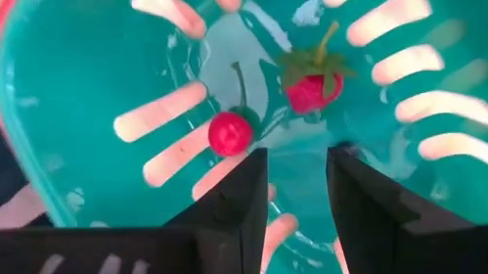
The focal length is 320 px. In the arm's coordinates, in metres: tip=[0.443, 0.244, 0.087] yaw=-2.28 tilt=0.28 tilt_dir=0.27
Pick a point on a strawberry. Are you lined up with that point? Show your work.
Strawberry: pixel (313, 85)
Spot straight below the gripper: (321, 108)
Offset right in the image ≈ -0.003 m
Offset up in the image ≈ 0.019 m
Image right, in the arm's axes = (cos(yaw), sin(yaw)) = (cos(-2.28), sin(-2.28)) = (-0.651, -0.759)
Image up, in the arm's axes = (-sin(yaw), cos(yaw)) = (0.759, -0.651)
Move = offset right * image right + offset up * image up = -0.003 * (-0.651, -0.759) + 0.019 * (0.759, -0.651) = (0.016, -0.010) m
Target = tip + move = (0.443, 0.244) + (0.016, -0.010) = (0.459, 0.234) m
Length of the move = sqrt(0.016^2 + (-0.010)^2) = 0.019 m
Lined up (within 0.02 m)? 0.019 < 0.02, so yes
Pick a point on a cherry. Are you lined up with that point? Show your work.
Cherry: pixel (231, 131)
Spot straight below the gripper: (321, 108)
Offset right in the image ≈ -0.050 m
Offset up in the image ≈ -0.011 m
Image right, in the arm's axes = (cos(yaw), sin(yaw)) = (cos(-2.28), sin(-2.28)) = (-0.651, -0.759)
Image up, in the arm's axes = (-sin(yaw), cos(yaw)) = (0.759, -0.651)
Move = offset right * image right + offset up * image up = -0.050 * (-0.651, -0.759) + (-0.011) * (0.759, -0.651) = (0.024, 0.045) m
Target = tip + move = (0.443, 0.244) + (0.024, 0.045) = (0.467, 0.289) m
Length of the move = sqrt(0.024^2 + 0.045^2) = 0.051 m
Lined up (within 0.02 m)? 0.051 >= 0.02, so no
